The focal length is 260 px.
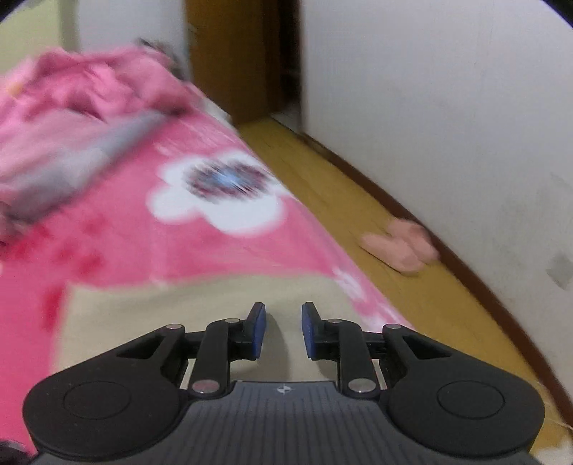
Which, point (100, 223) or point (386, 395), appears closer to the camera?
point (386, 395)

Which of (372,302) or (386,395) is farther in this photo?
(372,302)

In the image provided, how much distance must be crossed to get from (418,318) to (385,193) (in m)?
0.603

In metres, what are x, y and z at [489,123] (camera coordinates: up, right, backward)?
(0.347, 0.582, -0.527)

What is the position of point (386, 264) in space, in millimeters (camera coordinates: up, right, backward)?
(-74, 404, -998)

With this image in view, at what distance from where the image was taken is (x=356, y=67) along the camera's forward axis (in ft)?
3.303

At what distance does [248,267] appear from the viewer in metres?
0.234

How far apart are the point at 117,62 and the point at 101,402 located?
0.934 meters

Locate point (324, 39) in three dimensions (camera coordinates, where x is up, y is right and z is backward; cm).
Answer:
(115.6, 22.4, -114.7)

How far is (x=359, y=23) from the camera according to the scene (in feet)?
2.769

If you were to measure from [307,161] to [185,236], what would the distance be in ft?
5.005

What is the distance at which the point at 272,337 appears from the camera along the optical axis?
157mm

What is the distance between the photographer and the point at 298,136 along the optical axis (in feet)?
6.389

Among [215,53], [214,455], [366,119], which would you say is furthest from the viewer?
[215,53]

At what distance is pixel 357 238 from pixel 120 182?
3.090 ft

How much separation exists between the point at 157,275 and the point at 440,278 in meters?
0.992

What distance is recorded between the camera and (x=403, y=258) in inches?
37.69

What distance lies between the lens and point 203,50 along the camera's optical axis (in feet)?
4.928

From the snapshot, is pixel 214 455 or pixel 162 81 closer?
pixel 214 455

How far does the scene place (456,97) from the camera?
598 millimetres

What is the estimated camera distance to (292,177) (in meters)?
1.535

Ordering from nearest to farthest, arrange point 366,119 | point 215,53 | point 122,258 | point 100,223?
point 122,258, point 100,223, point 366,119, point 215,53

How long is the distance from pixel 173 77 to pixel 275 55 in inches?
71.07
